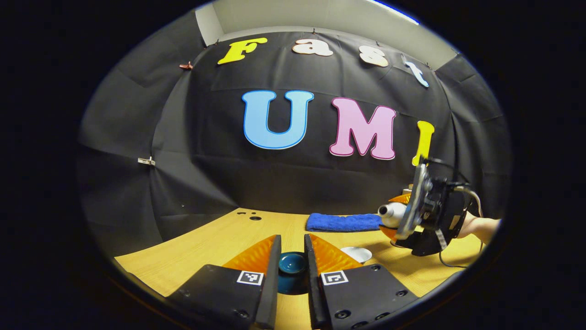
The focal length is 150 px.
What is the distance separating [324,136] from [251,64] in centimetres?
61.8

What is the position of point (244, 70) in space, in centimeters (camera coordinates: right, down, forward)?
(-25.4, -60.8, 60.1)

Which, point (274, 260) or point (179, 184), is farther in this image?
point (179, 184)

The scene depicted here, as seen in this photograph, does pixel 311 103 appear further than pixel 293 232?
Yes

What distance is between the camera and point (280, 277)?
87 millimetres

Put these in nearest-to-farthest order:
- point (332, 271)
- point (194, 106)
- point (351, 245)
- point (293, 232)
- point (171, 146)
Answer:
point (332, 271) < point (351, 245) < point (293, 232) < point (171, 146) < point (194, 106)

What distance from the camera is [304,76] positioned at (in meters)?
0.61

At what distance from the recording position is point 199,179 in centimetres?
64.5

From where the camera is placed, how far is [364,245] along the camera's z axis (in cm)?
35.3

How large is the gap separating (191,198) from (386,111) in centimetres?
113.8

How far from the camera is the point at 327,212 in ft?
2.26

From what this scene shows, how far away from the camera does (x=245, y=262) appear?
3.14 inches

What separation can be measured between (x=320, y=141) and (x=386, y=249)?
548mm

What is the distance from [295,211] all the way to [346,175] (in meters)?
0.32

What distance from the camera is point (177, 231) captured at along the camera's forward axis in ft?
1.67

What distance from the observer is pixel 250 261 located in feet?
0.27

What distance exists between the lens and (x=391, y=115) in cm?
60.2

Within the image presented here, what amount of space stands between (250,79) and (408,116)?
90.2cm

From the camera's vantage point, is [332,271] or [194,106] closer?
[332,271]

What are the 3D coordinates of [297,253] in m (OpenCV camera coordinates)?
(0.006, 0.085, 0.111)

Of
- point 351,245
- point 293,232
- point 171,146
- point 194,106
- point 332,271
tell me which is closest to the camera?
point 332,271

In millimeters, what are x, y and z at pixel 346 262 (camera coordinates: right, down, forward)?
(38, 74, 78)

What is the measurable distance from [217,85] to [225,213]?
0.81 meters
